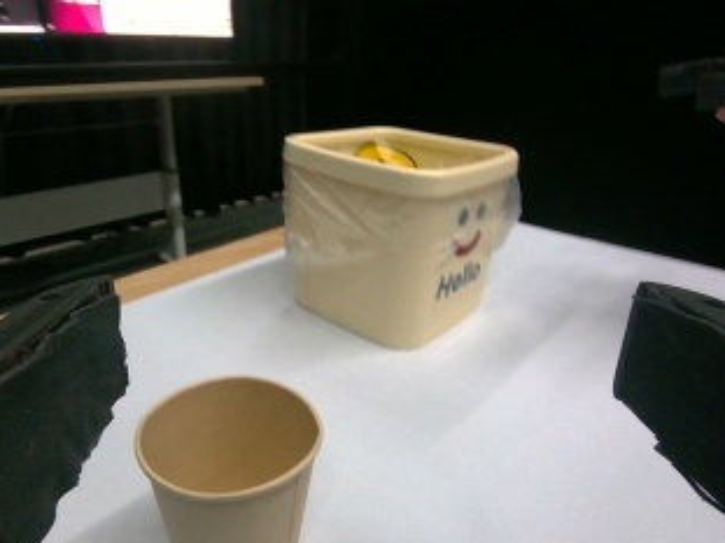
(1) Please state whether the brown paper cup is down or up from the cream square tub at (399, 229) in the image frame.
Solution: down
(2) In the robot's view, is the cream square tub at (399, 229) narrower than 400 mm? Reply YES or NO.
Solution: YES
(3) which direction does the cream square tub at (399, 229) need to be dragged to reach the brown paper cup, right or left?
Solution: left
